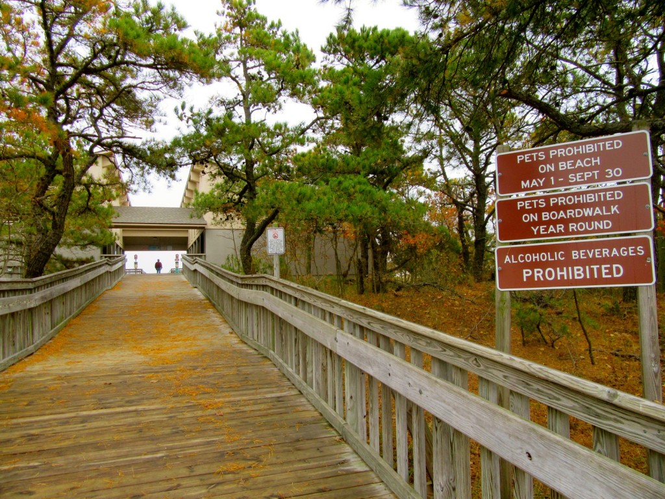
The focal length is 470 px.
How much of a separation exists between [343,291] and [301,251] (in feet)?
13.3

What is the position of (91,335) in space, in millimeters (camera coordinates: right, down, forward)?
(-4337, 1551, 8484)

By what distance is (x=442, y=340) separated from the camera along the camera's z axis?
8.02 feet

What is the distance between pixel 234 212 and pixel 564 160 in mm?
13321

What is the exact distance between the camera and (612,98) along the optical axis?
7.62 metres

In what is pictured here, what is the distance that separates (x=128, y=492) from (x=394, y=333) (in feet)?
6.17

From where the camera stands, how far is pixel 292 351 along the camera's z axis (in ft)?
17.3

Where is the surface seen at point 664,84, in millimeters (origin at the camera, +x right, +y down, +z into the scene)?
(3915, -1944, 5559)

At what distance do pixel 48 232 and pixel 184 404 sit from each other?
27.3 feet

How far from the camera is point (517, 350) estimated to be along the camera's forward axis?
29.7 feet

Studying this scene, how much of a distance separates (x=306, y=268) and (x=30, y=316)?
11.8 metres

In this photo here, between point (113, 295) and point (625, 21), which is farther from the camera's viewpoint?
point (113, 295)

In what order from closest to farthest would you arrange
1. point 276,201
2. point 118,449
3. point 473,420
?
point 473,420
point 118,449
point 276,201

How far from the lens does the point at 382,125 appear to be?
18.0ft

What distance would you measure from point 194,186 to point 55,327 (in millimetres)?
28513

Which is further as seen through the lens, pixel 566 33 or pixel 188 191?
pixel 188 191

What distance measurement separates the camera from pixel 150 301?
13922mm

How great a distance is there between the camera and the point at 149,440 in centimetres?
363

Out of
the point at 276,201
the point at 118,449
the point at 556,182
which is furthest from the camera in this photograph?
the point at 276,201

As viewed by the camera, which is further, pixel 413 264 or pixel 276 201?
pixel 413 264

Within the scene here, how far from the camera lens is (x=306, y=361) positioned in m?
4.82

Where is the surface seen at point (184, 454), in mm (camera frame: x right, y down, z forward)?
(-1065, 1471, 3379)

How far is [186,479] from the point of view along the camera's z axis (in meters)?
3.01
